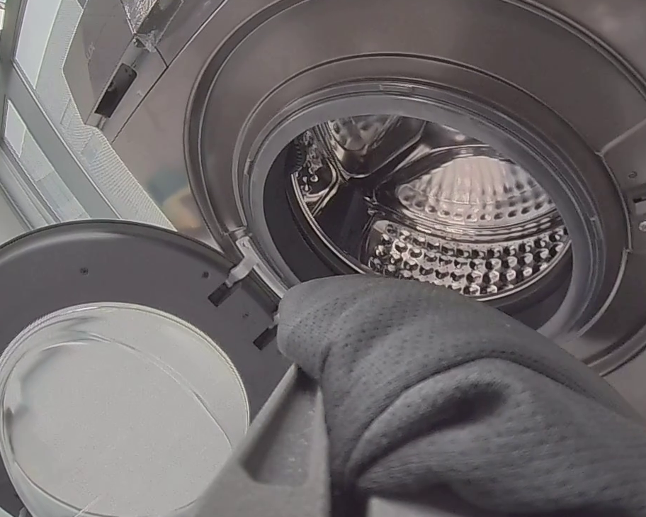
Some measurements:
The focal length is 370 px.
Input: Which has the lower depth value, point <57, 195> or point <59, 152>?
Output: Point <59, 152>.
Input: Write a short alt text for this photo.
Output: A gripper holds a piece of dark fabric in front of an open front-loading washing machine.
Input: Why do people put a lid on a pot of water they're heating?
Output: So it boils faster
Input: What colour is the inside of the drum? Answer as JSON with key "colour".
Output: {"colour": "silver"}
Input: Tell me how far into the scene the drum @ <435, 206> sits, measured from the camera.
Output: 23.9 inches.
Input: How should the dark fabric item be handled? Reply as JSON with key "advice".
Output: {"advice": "Grip it firmly, keep loose folds clear of the door hinge, and push it fully through the opening before releasing."}
